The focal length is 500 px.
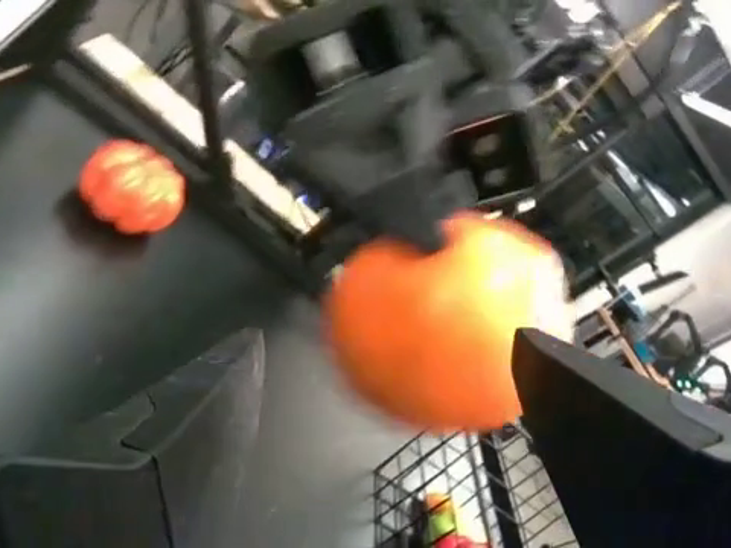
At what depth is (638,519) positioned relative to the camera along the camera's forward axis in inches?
2.73

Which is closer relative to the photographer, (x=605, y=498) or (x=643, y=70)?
(x=605, y=498)

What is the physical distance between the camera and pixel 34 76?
473 millimetres

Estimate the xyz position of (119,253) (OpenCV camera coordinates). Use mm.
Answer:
(-210, -18, 418)

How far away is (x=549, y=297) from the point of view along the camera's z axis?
0.523 ft

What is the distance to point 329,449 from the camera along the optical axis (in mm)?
472

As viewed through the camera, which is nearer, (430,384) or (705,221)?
(430,384)

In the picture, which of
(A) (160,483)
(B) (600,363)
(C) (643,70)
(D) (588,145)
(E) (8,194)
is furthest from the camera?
(D) (588,145)

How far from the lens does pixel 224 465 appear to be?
0.08 metres

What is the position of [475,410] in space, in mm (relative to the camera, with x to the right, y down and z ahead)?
(34, 42, 154)

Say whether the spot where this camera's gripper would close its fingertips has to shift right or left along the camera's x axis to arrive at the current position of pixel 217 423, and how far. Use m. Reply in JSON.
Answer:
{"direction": "left", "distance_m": 0.031}

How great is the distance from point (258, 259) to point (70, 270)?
23.5 centimetres

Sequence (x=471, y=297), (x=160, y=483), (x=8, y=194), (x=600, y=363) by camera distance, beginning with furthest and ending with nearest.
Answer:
(x=8, y=194), (x=471, y=297), (x=600, y=363), (x=160, y=483)

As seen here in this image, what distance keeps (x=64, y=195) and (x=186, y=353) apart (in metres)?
0.17

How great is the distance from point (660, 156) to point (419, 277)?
4215 mm

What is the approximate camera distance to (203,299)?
0.47 m

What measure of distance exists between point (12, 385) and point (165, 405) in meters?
0.29

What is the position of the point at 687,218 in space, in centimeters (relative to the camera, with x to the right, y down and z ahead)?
(245.0, -42.4, 380.6)

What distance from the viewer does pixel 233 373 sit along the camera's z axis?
84 millimetres

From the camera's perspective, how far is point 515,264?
0.514ft

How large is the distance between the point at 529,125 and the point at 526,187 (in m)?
0.03

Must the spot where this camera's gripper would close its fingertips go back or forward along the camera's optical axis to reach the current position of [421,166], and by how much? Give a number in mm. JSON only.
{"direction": "forward", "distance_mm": 57}

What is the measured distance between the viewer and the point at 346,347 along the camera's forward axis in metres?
0.16

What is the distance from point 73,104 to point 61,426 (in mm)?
351

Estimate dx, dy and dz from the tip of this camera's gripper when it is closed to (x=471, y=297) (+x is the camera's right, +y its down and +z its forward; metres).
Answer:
(0.023, -0.012, 0.040)

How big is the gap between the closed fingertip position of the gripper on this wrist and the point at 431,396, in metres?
0.05

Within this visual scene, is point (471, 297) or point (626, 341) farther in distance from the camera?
point (626, 341)
